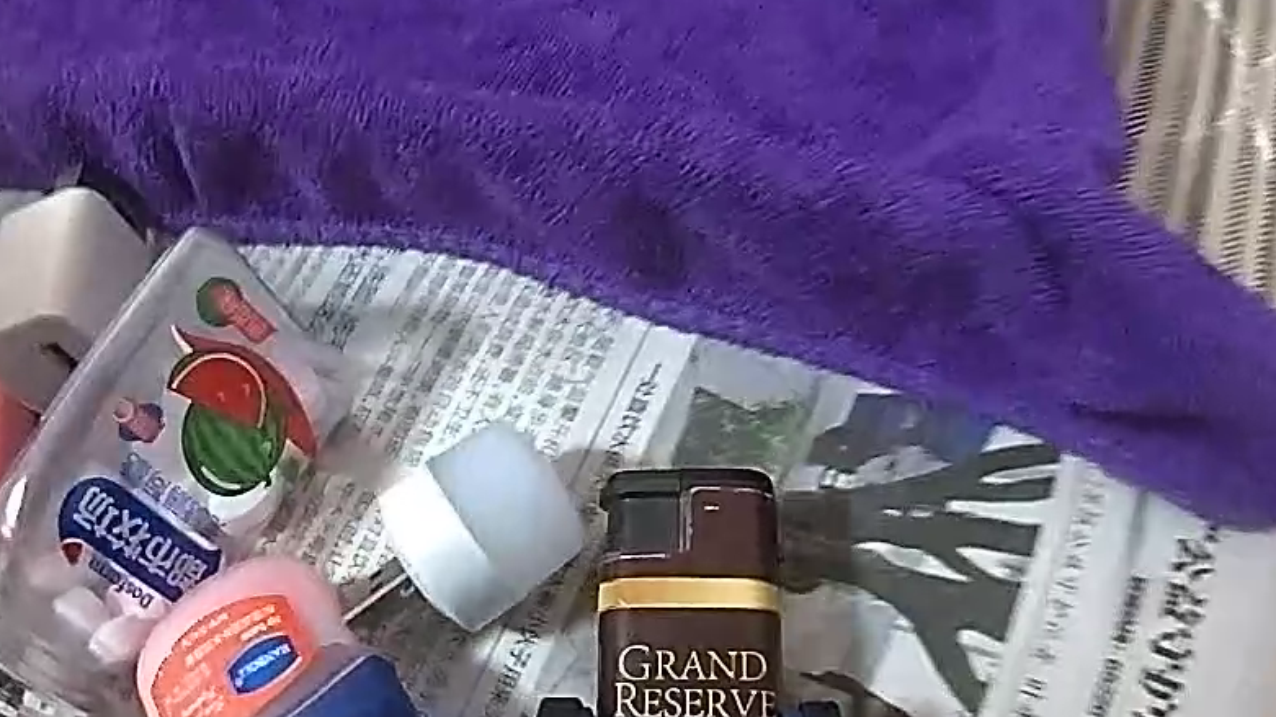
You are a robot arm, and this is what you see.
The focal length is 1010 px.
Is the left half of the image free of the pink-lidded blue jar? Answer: no
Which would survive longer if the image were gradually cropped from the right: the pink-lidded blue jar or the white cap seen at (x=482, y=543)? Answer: the pink-lidded blue jar
